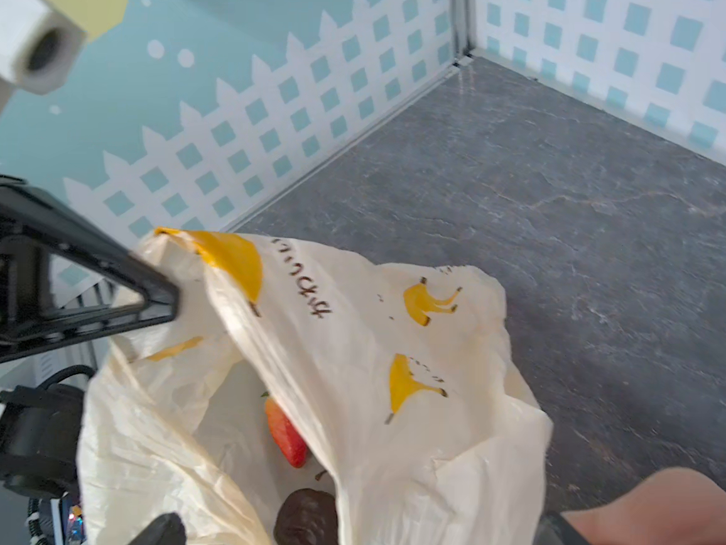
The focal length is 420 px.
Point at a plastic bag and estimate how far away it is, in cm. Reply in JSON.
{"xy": [375, 348], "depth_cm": 21.8}
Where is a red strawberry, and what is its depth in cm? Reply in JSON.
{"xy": [291, 451], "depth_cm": 40.7}
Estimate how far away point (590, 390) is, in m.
0.395
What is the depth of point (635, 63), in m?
0.543
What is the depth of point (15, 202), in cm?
16.4
